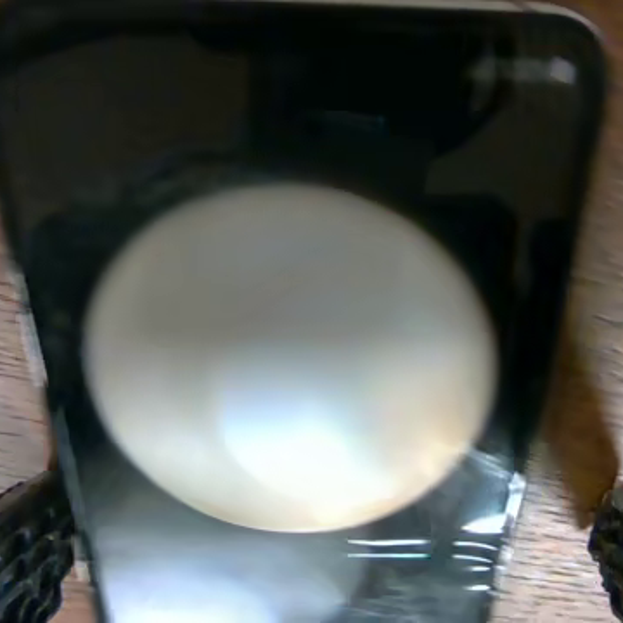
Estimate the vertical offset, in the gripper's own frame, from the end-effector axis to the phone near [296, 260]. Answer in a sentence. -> Offset is 46 mm up.
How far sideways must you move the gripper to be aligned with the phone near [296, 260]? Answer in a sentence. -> My estimate is 6 mm left.
